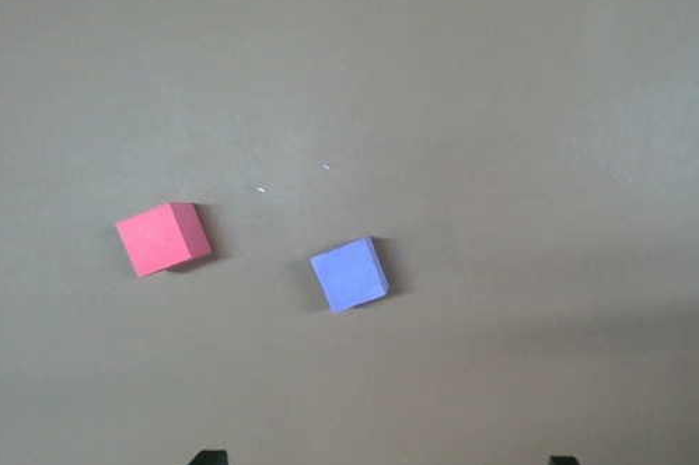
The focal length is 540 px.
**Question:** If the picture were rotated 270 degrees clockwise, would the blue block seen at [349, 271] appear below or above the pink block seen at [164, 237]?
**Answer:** Above.

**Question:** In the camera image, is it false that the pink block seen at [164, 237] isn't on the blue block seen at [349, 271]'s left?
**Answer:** Yes.

